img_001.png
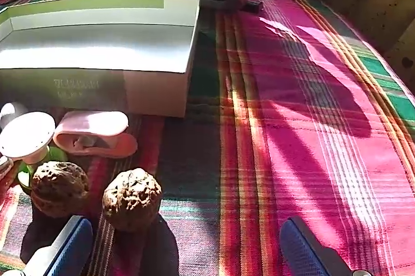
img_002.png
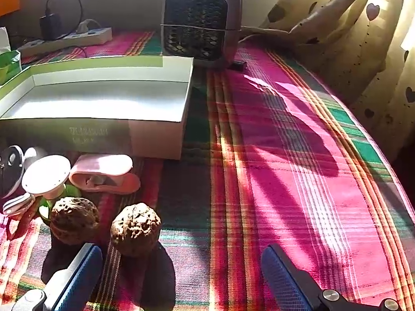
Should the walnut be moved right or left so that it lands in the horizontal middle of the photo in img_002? right
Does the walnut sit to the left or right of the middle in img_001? left
